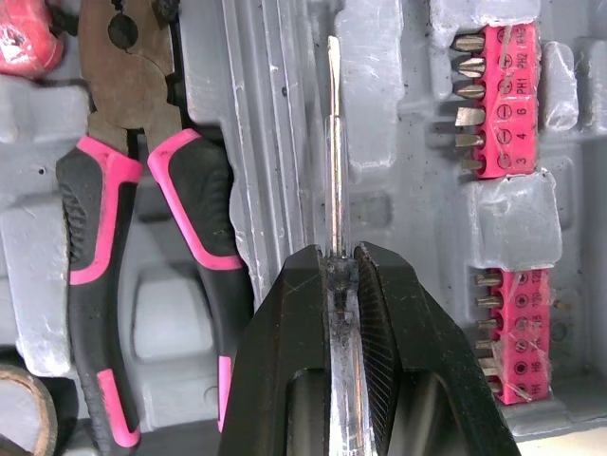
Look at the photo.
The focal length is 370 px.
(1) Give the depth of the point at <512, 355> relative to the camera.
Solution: 12.0 cm
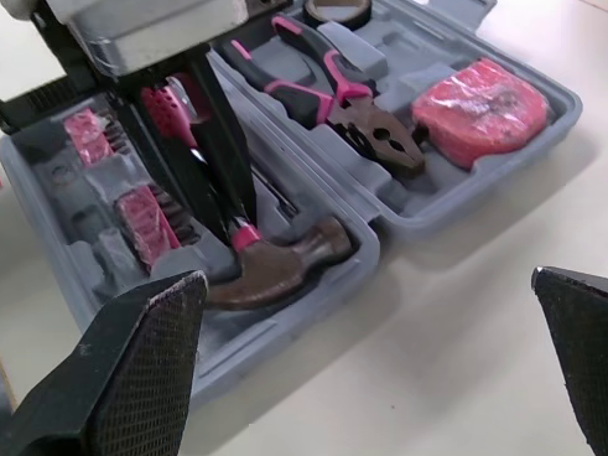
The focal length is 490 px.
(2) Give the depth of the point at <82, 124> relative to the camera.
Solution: 27.1 cm
